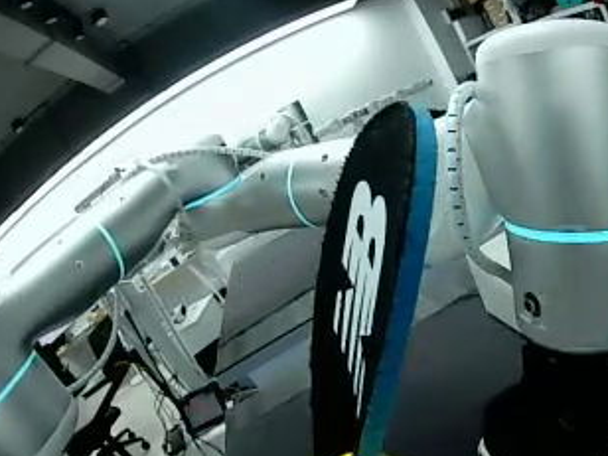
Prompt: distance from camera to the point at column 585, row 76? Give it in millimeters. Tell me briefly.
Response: The z-distance from the camera to the point at column 585, row 76 is 160 millimeters.

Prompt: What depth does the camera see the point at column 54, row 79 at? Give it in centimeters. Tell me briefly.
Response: From the viewpoint of this photo, the point at column 54, row 79 is 385.3 centimeters away.

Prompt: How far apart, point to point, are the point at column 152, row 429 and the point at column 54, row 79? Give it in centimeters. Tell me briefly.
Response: Straight-line distance, the point at column 152, row 429 to the point at column 54, row 79: 377.4 centimeters.

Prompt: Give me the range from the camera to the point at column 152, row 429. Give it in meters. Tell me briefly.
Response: The point at column 152, row 429 appears at a camera distance of 2.845 meters.

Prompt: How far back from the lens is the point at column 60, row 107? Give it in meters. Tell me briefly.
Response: In this image, the depth of the point at column 60, row 107 is roughly 4.333 meters.

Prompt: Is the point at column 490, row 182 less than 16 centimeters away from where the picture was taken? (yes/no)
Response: no

